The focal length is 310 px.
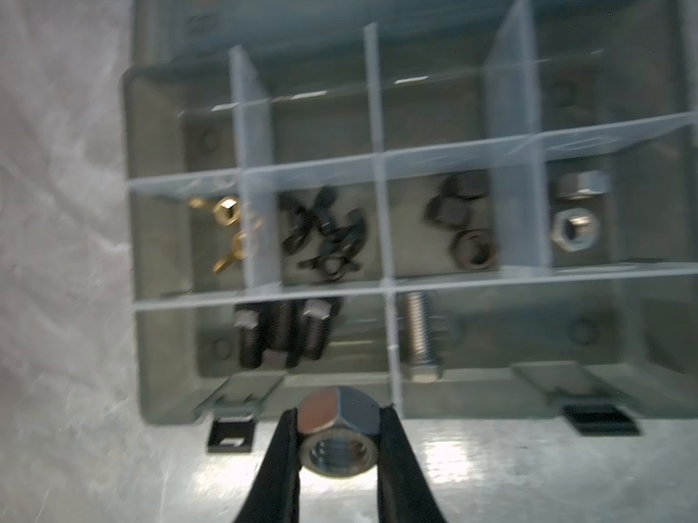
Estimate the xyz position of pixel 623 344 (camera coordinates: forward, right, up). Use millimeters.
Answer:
(195, 169, -47)

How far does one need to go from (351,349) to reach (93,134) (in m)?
0.254

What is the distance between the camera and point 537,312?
0.201 meters

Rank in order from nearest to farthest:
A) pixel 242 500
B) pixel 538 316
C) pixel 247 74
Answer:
1. pixel 247 74
2. pixel 538 316
3. pixel 242 500

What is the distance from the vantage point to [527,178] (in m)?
0.154

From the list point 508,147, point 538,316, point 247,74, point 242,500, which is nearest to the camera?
point 508,147

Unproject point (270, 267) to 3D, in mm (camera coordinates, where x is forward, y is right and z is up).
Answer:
(195, -50, -3)

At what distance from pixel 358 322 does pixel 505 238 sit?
0.348 ft

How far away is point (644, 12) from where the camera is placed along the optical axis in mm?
160

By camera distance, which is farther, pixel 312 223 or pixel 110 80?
pixel 110 80

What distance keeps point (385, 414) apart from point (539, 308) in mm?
159

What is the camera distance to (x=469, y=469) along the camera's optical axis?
0.209m

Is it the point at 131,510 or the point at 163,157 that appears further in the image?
the point at 131,510

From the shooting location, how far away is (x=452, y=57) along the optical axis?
0.192 meters

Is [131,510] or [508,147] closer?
[508,147]

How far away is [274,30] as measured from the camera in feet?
0.709

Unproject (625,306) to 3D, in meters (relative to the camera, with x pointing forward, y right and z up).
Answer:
(0.193, 0.170, -0.026)

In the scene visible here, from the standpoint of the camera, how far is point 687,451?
0.644 feet

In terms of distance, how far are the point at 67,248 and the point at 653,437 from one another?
42.9cm

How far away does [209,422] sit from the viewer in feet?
0.739

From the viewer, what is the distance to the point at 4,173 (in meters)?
0.241

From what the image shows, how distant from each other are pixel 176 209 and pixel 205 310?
7.0cm

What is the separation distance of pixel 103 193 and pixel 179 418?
0.174 m
